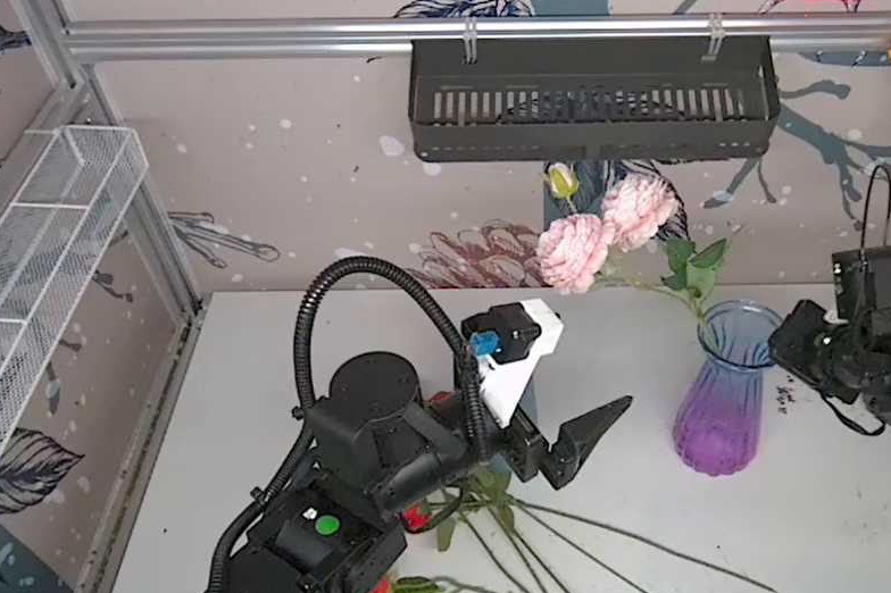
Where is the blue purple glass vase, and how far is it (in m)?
(717, 424), 1.095 m
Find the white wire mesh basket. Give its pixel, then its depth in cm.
(59, 199), 91.9 cm
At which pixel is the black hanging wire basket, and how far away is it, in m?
(524, 106), 1.097 m
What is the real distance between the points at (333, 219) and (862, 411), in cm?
78.5
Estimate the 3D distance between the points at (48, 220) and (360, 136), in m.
0.385
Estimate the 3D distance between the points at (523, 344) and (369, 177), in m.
0.690
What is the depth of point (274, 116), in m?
1.079
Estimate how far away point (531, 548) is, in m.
0.963
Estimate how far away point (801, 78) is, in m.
1.043
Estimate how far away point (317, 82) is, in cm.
104.3
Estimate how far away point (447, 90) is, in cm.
97.7
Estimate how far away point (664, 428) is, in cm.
108.6
